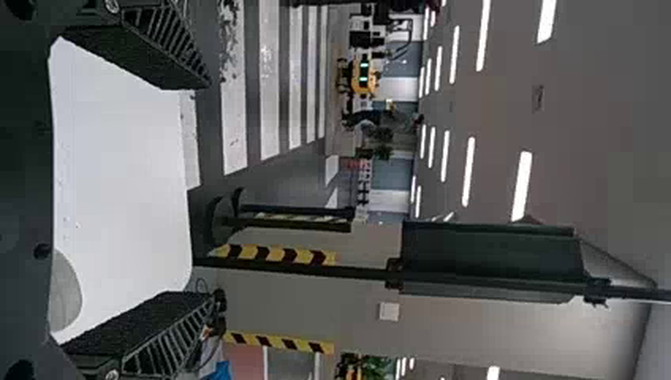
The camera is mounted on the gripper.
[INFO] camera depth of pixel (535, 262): 138cm
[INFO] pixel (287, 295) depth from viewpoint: 231cm
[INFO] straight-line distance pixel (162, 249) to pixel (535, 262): 138cm
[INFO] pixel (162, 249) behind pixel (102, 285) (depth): 11cm
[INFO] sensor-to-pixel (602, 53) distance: 260cm
